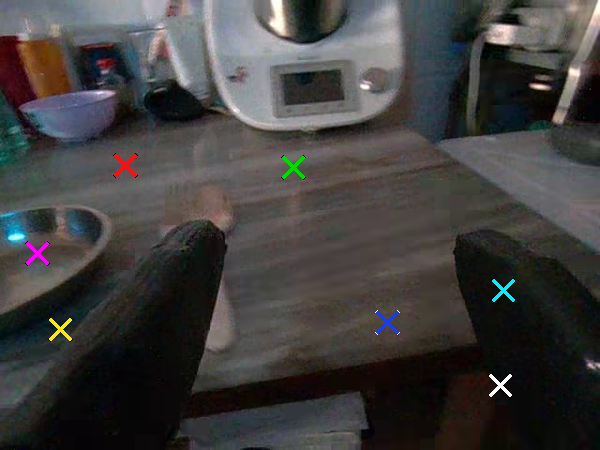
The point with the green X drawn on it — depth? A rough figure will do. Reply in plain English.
The depth at the point with the green X drawn on it is 0.45m.
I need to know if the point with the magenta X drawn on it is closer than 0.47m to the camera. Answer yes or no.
Yes
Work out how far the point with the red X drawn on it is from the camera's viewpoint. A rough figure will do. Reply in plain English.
The point with the red X drawn on it sits 0.50m from the camera.
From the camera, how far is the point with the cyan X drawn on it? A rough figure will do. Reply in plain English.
The z-distance from the camera to the point with the cyan X drawn on it is 0.08m.
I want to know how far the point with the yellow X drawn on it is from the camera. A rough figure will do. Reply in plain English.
The camera sees the point with the yellow X drawn on it at a depth of 0.24m.
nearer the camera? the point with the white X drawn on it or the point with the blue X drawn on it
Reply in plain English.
Looking at the point with the white X drawn on it and the point with the blue X drawn on it, the camera sits closer to the point with the white X drawn on it.
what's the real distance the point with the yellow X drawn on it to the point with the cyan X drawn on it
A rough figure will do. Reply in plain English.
In the real scene, the point with the yellow X drawn on it and the point with the cyan X drawn on it are separated by 0.25m, point to point.
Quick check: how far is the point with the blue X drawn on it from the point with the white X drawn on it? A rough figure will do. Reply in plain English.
The Euclidean distance from the point with the blue X drawn on it to the point with the white X drawn on it measures 0.14m.
